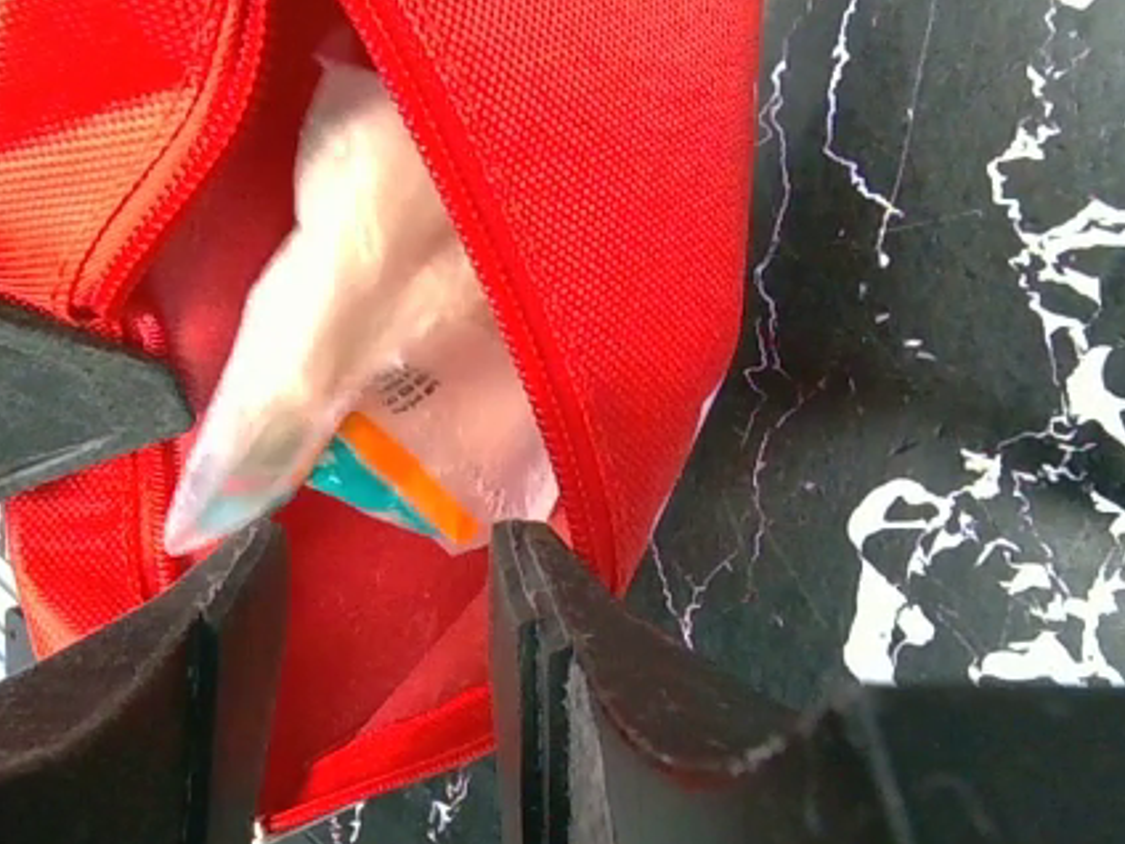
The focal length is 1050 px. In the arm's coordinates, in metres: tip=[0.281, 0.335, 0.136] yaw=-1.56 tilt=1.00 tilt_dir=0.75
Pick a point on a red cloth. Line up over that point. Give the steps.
Red cloth: pixel (550, 6)
Spot straight below the gripper: (529, 496)
Error right in the picture ≈ 0.015 m
Error up in the picture ≈ 0.073 m
Picture right, in the arm's axes = (cos(yaw), sin(yaw)) = (cos(-1.56), sin(-1.56)) = (0.011, -1.000)
Picture up, in the arm's axes = (-sin(yaw), cos(yaw)) = (1.000, 0.011)
Move = error right * picture right + error up * picture up = 0.015 * (0.011, -1.000) + 0.073 * (1.000, 0.011) = (0.073, -0.014) m
Target = tip + move = (0.281, 0.335) + (0.073, -0.014) = (0.354, 0.321) m
Length of the move = sqrt(0.073^2 + (-0.014)^2) = 0.074 m
Lined up already (within 0.02 m)? 0.074 >= 0.02, so no
